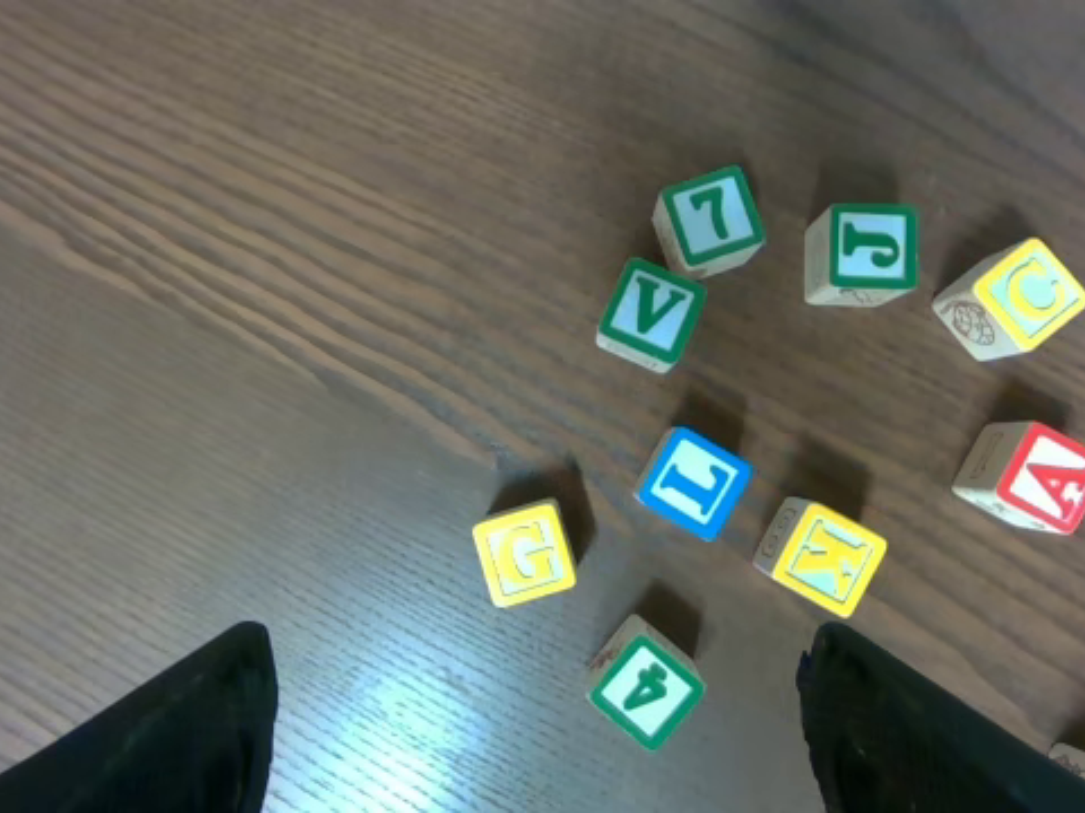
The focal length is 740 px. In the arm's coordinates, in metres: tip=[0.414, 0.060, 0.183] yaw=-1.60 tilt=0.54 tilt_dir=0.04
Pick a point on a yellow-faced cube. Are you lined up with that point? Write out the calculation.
Yellow-faced cube: at (523, 552)
Spot straight below the gripper: (545, 544)
Offset right in the picture ~ -0.008 m
Offset up in the picture ~ -0.003 m
Picture right, in the arm's axes = (cos(yaw), sin(yaw)) = (cos(-1.60), sin(-1.60)) = (-0.029, -1.000)
Picture up, in the arm's axes = (-sin(yaw), cos(yaw)) = (1.000, -0.029)
Move = offset right * picture right + offset up * picture up = -0.008 * (-0.029, -1.000) + (-0.003) * (1.000, -0.029) = (-0.003, 0.008) m
Goal = tip + move = (0.414, 0.060) + (-0.003, 0.008) = (0.411, 0.068) m
Length of the move = sqrt((-0.003)**2 + 0.008**2) = 0.009 m
Lined up (within 0.02 m)? 0.009 < 0.02, so yes
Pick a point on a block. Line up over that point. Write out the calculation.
Block: at (1007, 306)
Spot straight below the gripper: (545, 544)
Offset right in the picture ~ 0.158 m
Offset up in the picture ~ 0.084 m
Picture right, in the arm's axes = (cos(yaw), sin(yaw)) = (cos(-1.60), sin(-1.60)) = (-0.029, -1.000)
Picture up, in the arm's axes = (-sin(yaw), cos(yaw)) = (1.000, -0.029)
Move = offset right * picture right + offset up * picture up = 0.158 * (-0.029, -1.000) + 0.084 * (1.000, -0.029) = (0.079, -0.160) m
Goal = tip + move = (0.414, 0.060) + (0.079, -0.160) = (0.493, -0.100) m
Length of the move = sqrt(0.079**2 + (-0.160)**2) = 0.178 m
Lined up to begin with (within 0.02 m)? 0.178 >= 0.02, so no
